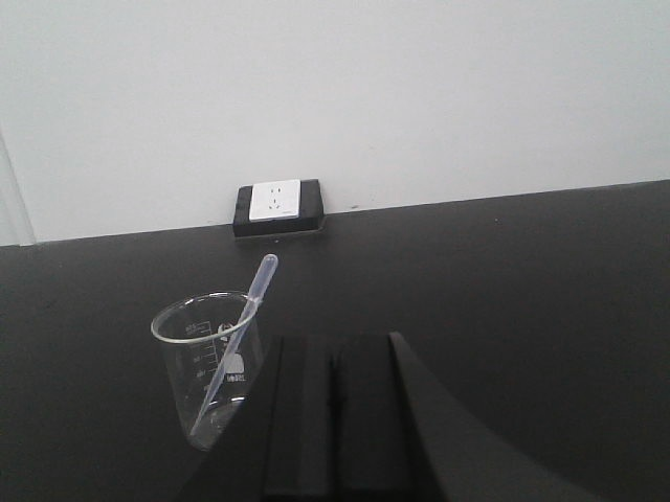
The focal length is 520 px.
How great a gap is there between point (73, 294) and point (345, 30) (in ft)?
1.84

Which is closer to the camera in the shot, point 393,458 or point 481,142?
point 393,458

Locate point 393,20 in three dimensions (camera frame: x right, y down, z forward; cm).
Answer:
(8.9, -33.8, 80.8)

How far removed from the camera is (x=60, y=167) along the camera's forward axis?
36.58 inches

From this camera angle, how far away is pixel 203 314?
0.41m

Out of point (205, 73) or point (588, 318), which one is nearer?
point (588, 318)

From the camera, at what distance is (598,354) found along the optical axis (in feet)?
1.38

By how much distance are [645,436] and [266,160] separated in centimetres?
70.0

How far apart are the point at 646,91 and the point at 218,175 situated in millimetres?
713

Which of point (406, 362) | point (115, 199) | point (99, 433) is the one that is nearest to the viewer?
point (406, 362)

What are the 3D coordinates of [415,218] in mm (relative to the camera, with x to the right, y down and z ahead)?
(128, -29, 827)

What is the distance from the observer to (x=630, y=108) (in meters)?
0.82

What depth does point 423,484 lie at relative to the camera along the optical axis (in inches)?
2.83

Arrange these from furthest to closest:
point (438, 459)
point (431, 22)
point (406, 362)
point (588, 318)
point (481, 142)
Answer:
point (481, 142) > point (431, 22) > point (588, 318) > point (406, 362) > point (438, 459)

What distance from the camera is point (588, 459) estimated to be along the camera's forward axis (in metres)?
0.32

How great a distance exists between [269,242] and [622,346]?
1.691 ft

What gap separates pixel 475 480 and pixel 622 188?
2.935ft

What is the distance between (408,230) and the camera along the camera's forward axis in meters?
0.77

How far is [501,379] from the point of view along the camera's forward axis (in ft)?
1.32

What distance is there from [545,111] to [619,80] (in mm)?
116

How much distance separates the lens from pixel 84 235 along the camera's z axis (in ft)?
3.18

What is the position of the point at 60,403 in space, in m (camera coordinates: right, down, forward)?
(-0.240, 0.146, 0.451)

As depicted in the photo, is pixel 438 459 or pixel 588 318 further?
pixel 588 318
